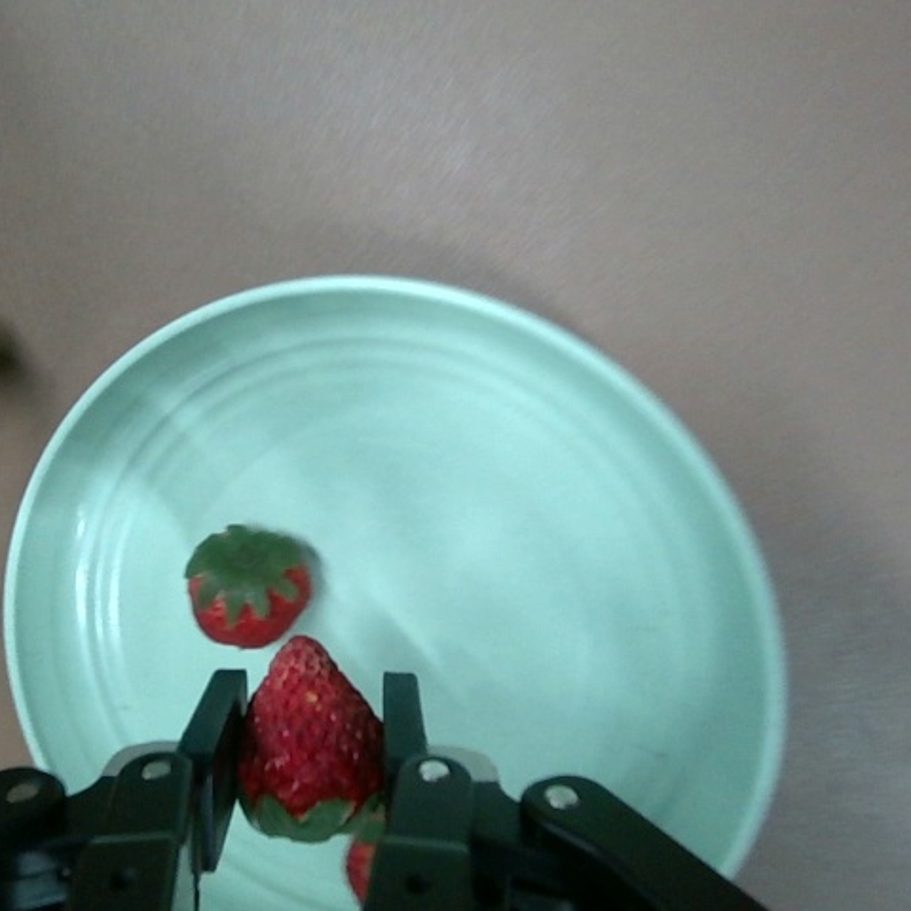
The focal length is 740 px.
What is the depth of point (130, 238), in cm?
20.6
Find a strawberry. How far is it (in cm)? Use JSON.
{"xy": [312, 731], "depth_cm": 13.8}
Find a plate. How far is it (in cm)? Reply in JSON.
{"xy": [532, 545], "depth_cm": 19.0}
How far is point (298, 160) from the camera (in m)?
0.19
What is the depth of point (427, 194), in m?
0.19
